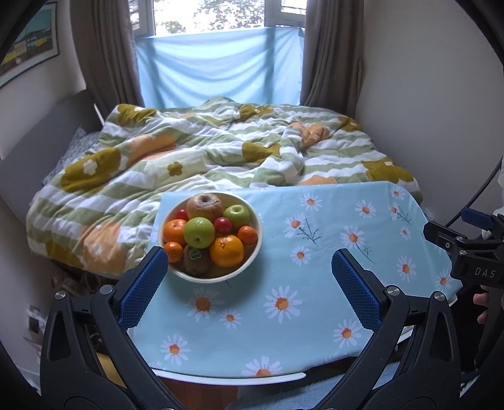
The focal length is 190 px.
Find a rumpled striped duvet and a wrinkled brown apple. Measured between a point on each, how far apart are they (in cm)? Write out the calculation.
Rumpled striped duvet: at (205, 151), depth ≈ 80.8 cm
Wrinkled brown apple: at (205, 206), depth ≈ 34.1 cm
Difference across the image ≈ 23.0 cm
Depth difference = 80.8 - 34.1 = 46.7 cm
Distance = √(difference across the image² + depth difference²) = √(23.0² + 46.7²) = 52.1 cm
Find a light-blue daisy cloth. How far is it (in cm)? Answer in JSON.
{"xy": [283, 303], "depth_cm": 28.2}
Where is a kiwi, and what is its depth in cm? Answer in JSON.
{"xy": [197, 261], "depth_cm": 29.5}
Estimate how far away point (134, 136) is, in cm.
84.3
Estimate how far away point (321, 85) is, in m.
1.237
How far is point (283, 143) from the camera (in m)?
0.836
